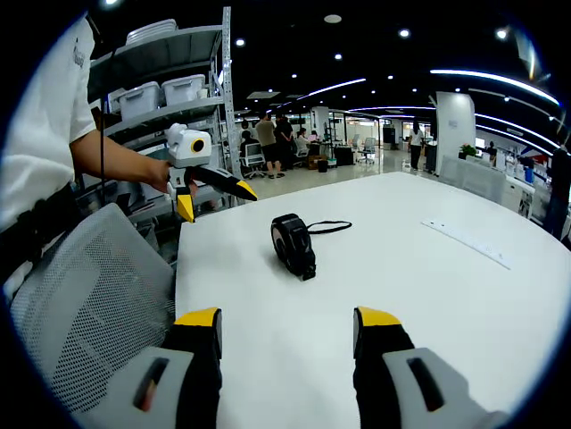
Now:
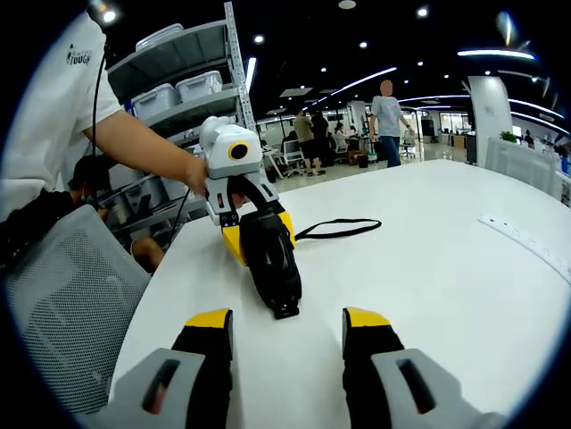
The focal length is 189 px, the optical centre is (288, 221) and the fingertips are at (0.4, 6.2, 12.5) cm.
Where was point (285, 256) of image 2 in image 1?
[308, 243]
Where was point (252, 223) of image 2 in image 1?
[287, 223]
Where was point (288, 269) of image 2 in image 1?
[310, 251]
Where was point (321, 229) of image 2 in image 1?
[314, 227]
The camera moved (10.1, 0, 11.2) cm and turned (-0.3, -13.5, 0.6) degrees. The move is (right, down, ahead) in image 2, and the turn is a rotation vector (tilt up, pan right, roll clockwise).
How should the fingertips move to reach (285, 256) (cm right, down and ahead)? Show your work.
Match in image 1: (308, 243)
Lens distortion: small
Without the rotation = (308, 243) rotated by (0.3, 13.5, -0.6) degrees = (355, 243)
Parallax in x = 355 - 285 = 70 px
Pixels from centre = 355 - 288 = 67 px
Depth = (focal length × move right - pixels from centre × move ahead) / parallax = (189 × 10.1 - 67 × 11.2) / 70 = (1908.9 - 750.4) / 70 = 1158.5 / 70 = 16.6 cm
Right of the camera = (x - centre x) × depth / focal length = (285 - 288) × 16.6 / 189 = -0.3 cm
Down from the camera = (y - centre y) × depth / focal length = (256 - 221) × 16.6 / 189 = 3.1 cm
Offset = (right, down, depth) - fingertips = (-0.3, 3.1, 16.6) - (0.4, 6.2, 12.5) = (-0.7, -3.1, 4.1) cm
Would closing now pinch that exact spot? no
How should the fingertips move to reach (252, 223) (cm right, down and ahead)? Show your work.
Match in image 1: (287, 223)
Lens distortion: small
Without the rotation = (287, 223) rotated by (0.3, 13.5, -0.6) degrees = (332, 222)
Parallax in x = 332 - 252 = 80 px
Pixels from centre = 332 - 288 = 44 px
Depth = (focal length × move right - pixels from centre × move ahead) / parallax = (189 × 10.1 - 44 × 11.2) / 80 = (1908.9 - 492.8) / 80 = 1416.1 / 80 = 17.7 cm
Right of the camera ≈ -3.5 cm
Down from the camera ≈ 0.3 cm
Offset = (right, down, depth) - fingertips = (-3.5, 0.3, 17.7) - (0.4, 6.2, 12.5) = (-3.9, -5.9, 5.2) cm
Would closing now pinch that exact spot? no
